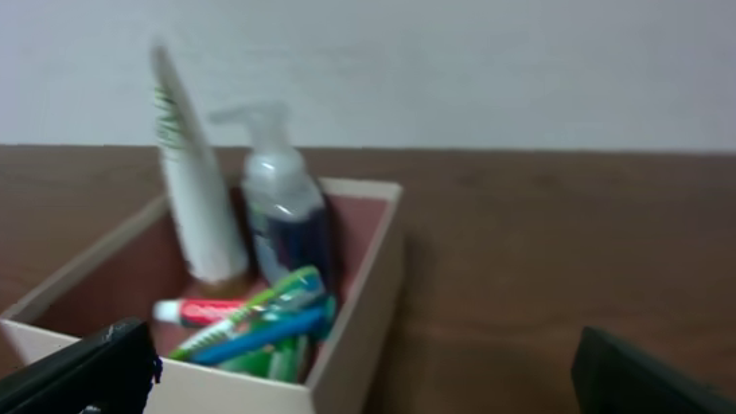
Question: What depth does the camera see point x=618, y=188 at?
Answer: 0.488 m.

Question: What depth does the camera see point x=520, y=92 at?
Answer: 0.552 m.

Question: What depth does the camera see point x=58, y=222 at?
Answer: 0.507 m.

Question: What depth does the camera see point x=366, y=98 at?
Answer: 0.596 m.

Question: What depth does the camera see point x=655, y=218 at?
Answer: 0.435 m.

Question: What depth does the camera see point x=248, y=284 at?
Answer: 0.370 m.

